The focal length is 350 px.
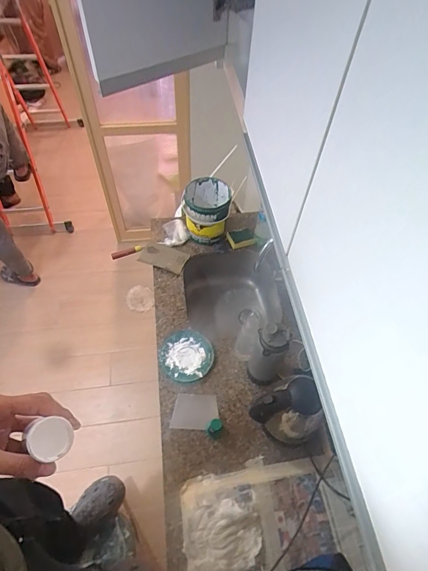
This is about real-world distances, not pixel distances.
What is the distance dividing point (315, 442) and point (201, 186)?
920 mm

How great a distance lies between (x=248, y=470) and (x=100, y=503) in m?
0.532

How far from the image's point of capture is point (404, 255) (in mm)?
919

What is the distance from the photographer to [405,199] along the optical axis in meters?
0.892

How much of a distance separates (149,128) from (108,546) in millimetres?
1820

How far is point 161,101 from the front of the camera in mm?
1560

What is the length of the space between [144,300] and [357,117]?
5.616 feet

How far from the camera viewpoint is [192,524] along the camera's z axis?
2.733 ft

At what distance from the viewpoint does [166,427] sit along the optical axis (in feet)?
3.325

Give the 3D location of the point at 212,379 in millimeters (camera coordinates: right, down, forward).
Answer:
(-4, 292, 1087)

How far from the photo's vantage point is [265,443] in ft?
3.248

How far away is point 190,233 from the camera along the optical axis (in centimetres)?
134.5

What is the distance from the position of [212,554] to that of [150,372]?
1.251m

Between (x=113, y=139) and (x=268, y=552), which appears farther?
(x=113, y=139)

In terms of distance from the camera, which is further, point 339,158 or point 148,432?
point 148,432

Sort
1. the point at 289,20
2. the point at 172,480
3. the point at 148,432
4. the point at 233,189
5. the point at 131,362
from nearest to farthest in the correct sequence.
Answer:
the point at 289,20 < the point at 172,480 < the point at 233,189 < the point at 148,432 < the point at 131,362

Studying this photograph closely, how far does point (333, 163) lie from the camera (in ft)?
2.728

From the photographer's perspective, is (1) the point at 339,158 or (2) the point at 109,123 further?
(2) the point at 109,123

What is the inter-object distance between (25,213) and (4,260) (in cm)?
51.7

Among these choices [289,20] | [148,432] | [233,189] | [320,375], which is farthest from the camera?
[148,432]

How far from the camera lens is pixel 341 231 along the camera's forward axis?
925mm

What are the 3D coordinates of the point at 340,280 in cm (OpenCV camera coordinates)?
(33.6, -1.3, 93.5)

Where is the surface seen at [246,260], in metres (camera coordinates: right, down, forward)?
(0.132, -0.104, 1.440)
